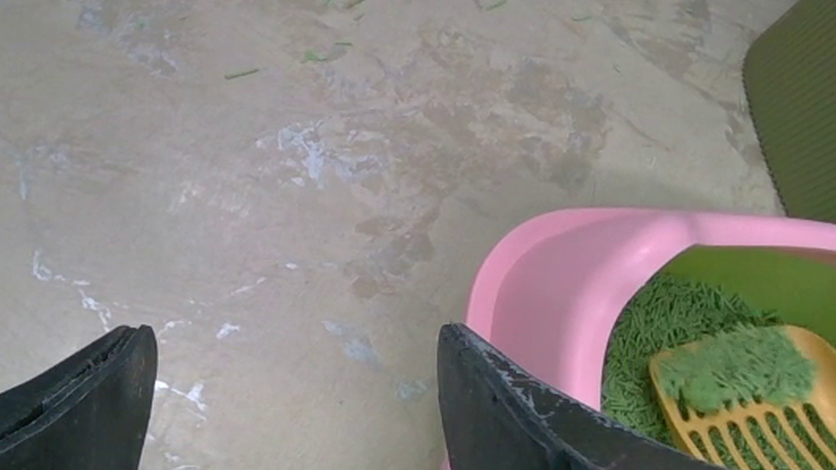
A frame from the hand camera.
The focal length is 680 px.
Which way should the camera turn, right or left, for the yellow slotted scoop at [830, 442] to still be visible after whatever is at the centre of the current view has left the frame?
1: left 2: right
2
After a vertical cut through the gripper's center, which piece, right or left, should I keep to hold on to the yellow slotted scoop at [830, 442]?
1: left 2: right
2
